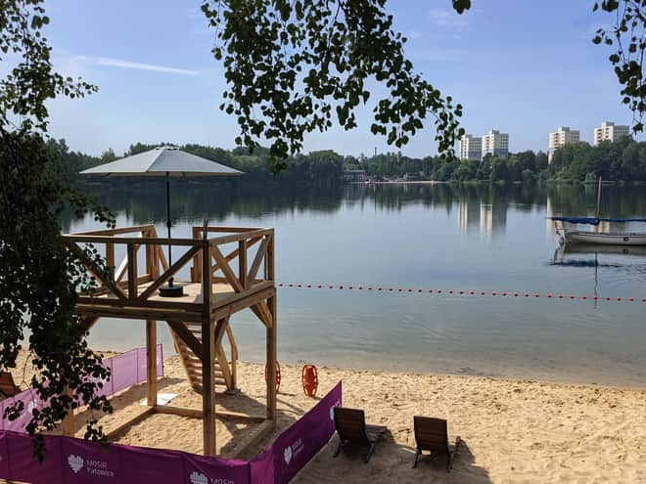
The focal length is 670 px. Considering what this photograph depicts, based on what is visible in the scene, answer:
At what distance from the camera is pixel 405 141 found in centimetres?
633

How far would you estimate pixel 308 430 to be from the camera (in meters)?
10.2

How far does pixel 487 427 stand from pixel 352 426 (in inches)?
119

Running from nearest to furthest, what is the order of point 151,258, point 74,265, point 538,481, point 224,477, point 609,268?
point 74,265, point 224,477, point 538,481, point 151,258, point 609,268

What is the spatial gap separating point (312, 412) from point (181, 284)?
10.8 ft

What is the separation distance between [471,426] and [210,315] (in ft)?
18.4

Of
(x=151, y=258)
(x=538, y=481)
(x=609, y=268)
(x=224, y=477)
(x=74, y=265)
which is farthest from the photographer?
(x=609, y=268)

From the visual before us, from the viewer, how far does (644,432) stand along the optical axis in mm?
11771

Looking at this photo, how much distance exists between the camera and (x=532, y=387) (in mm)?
15293

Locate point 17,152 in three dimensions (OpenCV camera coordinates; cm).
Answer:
(-272, -80, 599)

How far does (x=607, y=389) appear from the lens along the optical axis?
50.8 ft

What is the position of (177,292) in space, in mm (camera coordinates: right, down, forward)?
(-2271, 795, 10501)

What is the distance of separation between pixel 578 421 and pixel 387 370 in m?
6.78

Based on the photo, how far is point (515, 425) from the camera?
481 inches

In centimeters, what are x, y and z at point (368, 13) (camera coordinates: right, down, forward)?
(41, -205, 601)

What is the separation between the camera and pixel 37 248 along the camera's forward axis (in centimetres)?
574

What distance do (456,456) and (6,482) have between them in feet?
22.1

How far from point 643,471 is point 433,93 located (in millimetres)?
7268

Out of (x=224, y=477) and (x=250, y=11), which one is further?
(x=224, y=477)

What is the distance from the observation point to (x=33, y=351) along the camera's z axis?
6693 mm

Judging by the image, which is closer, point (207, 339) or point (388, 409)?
point (207, 339)

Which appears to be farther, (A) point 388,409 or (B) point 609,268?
(B) point 609,268

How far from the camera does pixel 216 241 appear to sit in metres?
9.35
